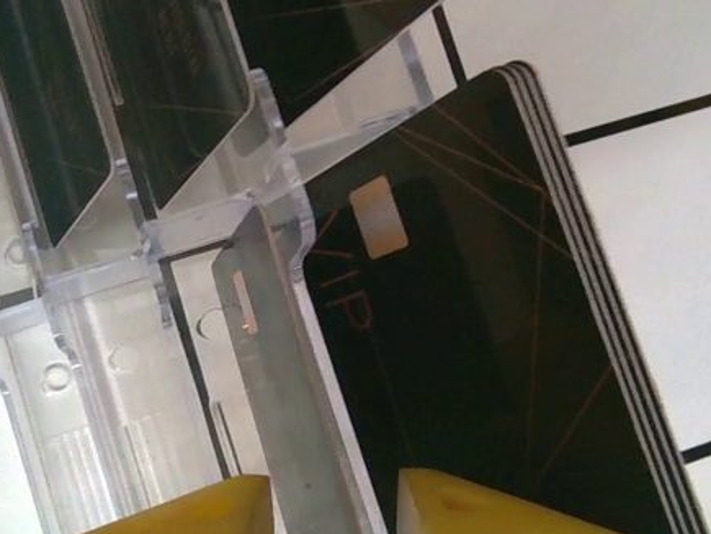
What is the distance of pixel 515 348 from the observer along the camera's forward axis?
82mm

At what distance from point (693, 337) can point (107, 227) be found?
172mm

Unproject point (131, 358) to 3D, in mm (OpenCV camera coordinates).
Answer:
(-62, 25, 175)

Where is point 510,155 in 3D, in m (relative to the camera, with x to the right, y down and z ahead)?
(0.019, -0.013, 0.079)

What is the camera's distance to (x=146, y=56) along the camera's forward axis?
114 millimetres

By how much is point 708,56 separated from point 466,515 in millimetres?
195

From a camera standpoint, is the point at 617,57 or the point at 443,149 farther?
the point at 617,57

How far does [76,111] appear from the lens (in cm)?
12.2

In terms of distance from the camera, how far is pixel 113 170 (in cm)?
11.5

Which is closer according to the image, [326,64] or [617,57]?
[326,64]

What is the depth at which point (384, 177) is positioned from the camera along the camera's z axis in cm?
9.2

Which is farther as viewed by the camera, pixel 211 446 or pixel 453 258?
pixel 211 446

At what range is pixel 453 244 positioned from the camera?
0.09 m

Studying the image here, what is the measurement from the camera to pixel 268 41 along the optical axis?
0.334 feet

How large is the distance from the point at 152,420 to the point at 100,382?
0.02 meters

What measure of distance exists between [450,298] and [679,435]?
5.72 inches

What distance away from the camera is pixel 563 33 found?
20.6cm

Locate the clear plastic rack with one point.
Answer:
(76, 360)
